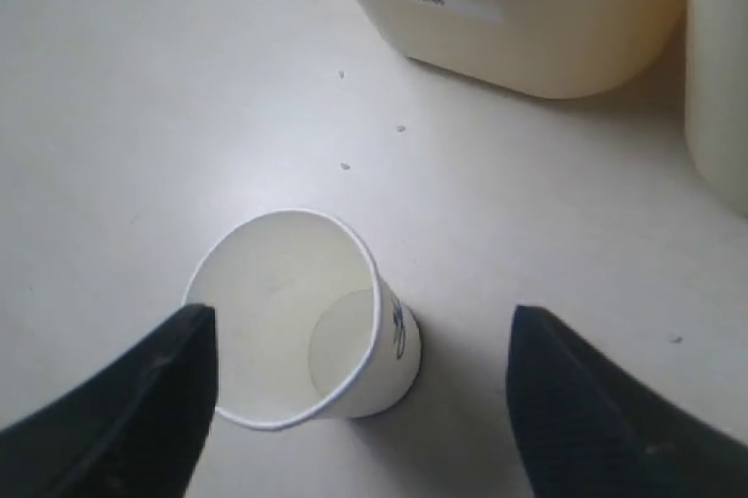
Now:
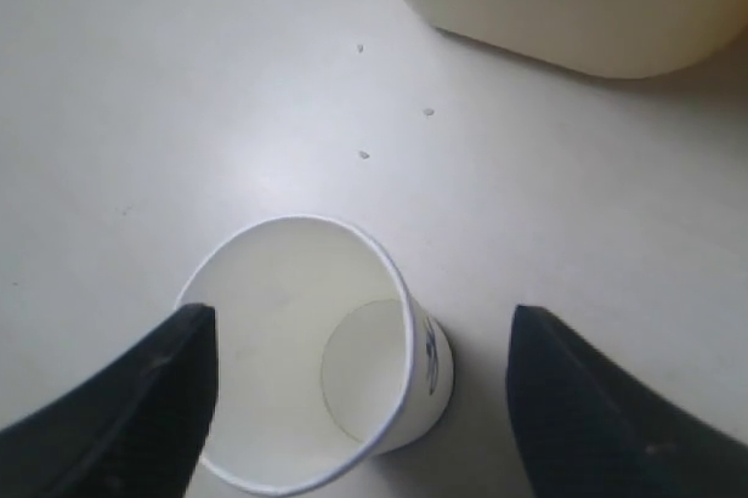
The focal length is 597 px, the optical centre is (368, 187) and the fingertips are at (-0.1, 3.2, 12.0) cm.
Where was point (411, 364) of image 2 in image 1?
[377, 327]
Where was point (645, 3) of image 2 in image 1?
[569, 36]
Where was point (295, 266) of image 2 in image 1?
[286, 257]
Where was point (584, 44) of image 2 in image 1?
[527, 69]
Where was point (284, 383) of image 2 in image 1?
[276, 359]
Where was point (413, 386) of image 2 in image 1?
[380, 344]
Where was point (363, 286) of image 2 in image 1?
[346, 276]
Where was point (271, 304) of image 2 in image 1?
[264, 292]
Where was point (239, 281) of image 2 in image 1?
[237, 270]
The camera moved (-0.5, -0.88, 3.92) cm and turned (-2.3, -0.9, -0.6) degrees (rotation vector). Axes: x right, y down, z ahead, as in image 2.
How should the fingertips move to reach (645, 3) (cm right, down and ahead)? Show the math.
Same point in image 1: (569, 36)
Lens distortion: small
With the camera's turn undone = (569, 36) rotated by (2.3, 0.9, 0.6) degrees = (584, 12)
Shift in x = 584 - 645 = -61 px
Pixels from centre = 584 - 368 = 216 px
Depth = (focal length × move right - pixels from centre × move ahead) / shift = (597 × (-0.5) - 216 × 3.92) / (-61) = (-298.5 - 846.72) / (-61) = -1145.22 / (-61) = 18.8 cm
Right of the camera = (x - centre x) × depth / focal length = (645 - 368) × 18.8 / 597 = 8.7 cm
Down from the camera = (y - centre y) × depth / focal length = (3 - 187) × 18.8 / 597 = -5.8 cm
From the fingertips = (right, down, depth) - fingertips = (8.7, -5.8, 18.8) - (-0.1, 3.2, 12.0) = (8.8, -9.0, 6.8) cm
Between the fingers? no
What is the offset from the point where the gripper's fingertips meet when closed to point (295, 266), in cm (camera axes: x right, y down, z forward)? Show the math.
Same point in image 1: (286, 257)
Lens distortion: small
With the camera's turn undone = (286, 257) rotated by (2.3, 0.9, 0.6) degrees = (295, 232)
Shift in y = 232 - 266 = -34 px
Pixels from centre = 232 - 187 = 45 px
Depth = (focal length × move down - pixels from centre × move ahead) / shift = (597 × (-0.88) - 45 × 3.92) / (-34) = (-525.36 - 176.4) / (-34) = -701.76 / (-34) = 20.6 cm
Right of the camera = (x - centre x) × depth / focal length = (295 - 368) × 20.6 / 597 = -2.5 cm
Down from the camera = (y - centre y) × depth / focal length = (266 - 187) × 20.6 / 597 = 2.7 cm
From the fingertips = (right, down, depth) - fingertips = (-2.5, 2.7, 20.6) - (-0.1, 3.2, 12.0) = (-2.4, -0.5, 8.6) cm
Between the fingers? no
